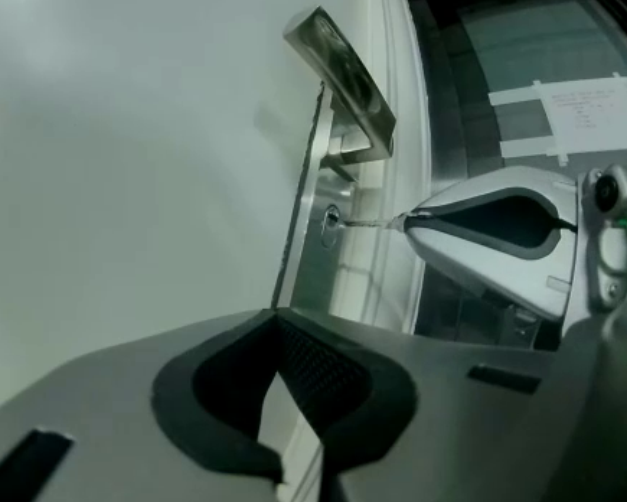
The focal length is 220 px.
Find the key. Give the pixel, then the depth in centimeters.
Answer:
[371, 221], 22.3 centimeters

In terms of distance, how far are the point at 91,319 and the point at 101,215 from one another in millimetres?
51

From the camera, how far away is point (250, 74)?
4.49 inches

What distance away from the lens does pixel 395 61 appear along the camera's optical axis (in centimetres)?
25.7

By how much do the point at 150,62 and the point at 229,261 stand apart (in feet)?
0.412

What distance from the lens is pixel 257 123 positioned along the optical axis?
0.417 feet

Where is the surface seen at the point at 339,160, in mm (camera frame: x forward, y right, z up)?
(179, 24, 77)

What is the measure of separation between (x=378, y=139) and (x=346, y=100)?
45 mm

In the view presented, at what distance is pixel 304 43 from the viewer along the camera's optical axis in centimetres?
7.8

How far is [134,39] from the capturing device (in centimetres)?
5.5

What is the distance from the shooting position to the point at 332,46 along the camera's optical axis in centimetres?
8.3

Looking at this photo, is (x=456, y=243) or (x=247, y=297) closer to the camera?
(x=456, y=243)

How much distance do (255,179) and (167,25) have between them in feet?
0.376

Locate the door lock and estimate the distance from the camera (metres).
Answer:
(330, 224), 0.187 metres

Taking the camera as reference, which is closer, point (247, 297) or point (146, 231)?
point (146, 231)

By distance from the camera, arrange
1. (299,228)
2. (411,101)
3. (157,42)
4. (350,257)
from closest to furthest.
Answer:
(157,42) < (299,228) < (350,257) < (411,101)

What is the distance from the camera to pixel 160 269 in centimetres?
9.7

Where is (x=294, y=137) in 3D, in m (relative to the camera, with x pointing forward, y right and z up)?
(0.156, -0.013, 0.089)

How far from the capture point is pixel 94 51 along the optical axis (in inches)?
1.67
